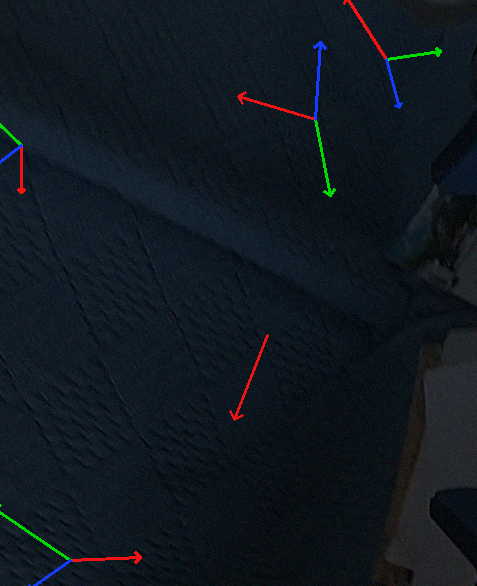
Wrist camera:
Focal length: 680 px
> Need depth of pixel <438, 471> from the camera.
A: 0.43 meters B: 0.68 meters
A
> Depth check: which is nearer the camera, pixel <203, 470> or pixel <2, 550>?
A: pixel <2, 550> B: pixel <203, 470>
A
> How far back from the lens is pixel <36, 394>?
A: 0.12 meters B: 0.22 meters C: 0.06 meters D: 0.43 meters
D
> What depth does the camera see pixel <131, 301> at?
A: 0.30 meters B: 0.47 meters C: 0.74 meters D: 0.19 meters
B
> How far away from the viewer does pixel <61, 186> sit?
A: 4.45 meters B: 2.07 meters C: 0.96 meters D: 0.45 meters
D
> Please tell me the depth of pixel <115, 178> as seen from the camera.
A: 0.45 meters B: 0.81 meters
A
